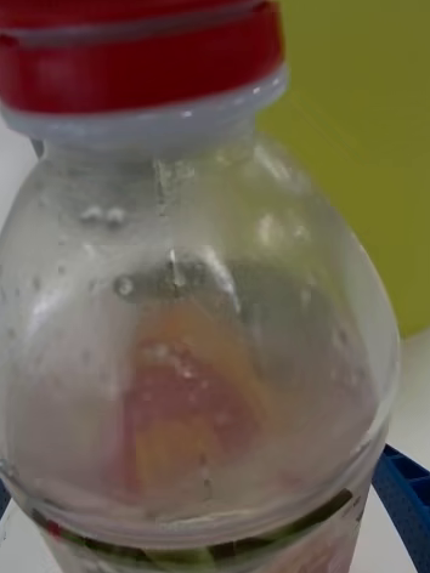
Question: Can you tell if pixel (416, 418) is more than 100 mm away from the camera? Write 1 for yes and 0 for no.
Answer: 1

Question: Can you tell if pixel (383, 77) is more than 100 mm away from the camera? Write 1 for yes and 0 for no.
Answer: 1

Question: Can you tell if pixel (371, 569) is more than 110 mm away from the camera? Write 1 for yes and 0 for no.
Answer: 1

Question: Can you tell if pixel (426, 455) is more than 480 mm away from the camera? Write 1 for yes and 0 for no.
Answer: 0

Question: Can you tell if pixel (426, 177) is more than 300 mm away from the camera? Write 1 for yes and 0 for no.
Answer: 0

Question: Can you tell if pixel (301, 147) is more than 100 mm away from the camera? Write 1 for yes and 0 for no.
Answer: 1

